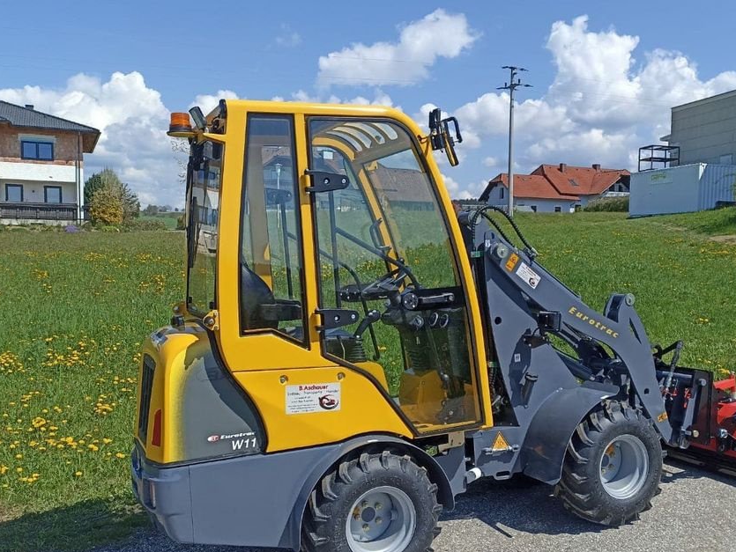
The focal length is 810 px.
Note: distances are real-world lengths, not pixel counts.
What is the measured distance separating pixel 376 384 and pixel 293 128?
57.0 inches

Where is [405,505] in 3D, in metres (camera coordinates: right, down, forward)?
(0.21, 1.25, 4.38)

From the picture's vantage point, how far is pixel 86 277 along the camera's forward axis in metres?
17.8

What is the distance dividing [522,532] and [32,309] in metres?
10.4

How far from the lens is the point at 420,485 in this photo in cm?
435

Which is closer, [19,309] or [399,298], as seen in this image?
[399,298]

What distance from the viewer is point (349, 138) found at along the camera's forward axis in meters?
4.74

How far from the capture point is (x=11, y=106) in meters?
53.8

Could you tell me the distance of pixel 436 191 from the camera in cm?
476

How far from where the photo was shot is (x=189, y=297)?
510cm

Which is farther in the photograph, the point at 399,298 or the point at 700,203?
the point at 700,203

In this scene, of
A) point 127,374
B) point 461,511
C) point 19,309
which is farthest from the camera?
point 19,309

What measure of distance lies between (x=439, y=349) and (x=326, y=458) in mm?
1063

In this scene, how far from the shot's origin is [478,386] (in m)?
4.87

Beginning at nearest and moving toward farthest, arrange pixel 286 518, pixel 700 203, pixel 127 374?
pixel 286 518
pixel 127 374
pixel 700 203

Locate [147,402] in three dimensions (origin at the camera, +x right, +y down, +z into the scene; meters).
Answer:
(-1.19, 0.69, 4.48)

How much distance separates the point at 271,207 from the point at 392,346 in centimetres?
124

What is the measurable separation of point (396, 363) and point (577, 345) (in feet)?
4.91

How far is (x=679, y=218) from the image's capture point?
3708 centimetres

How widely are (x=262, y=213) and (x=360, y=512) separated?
1.69 m

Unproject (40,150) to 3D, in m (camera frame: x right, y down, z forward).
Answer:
(-19.55, -7.48, 50.45)

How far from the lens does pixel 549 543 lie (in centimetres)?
491

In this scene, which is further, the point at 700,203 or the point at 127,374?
the point at 700,203
